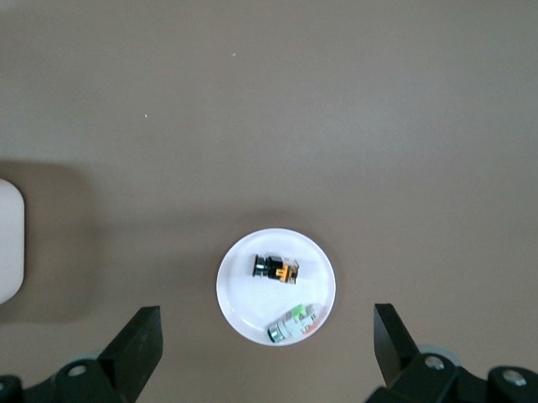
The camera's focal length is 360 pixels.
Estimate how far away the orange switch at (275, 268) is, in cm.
54.0
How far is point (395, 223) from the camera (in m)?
0.573
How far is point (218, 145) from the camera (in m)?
0.569
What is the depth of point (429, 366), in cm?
10.2
